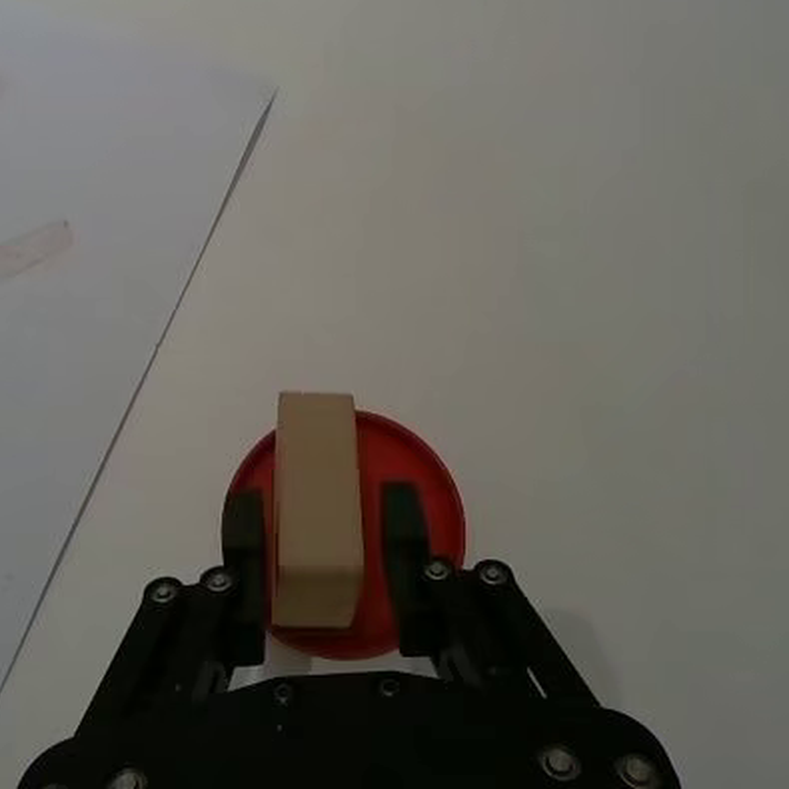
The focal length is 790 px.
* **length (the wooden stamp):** 5.0 cm
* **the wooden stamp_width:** 1.8 cm
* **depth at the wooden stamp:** 16.2 cm
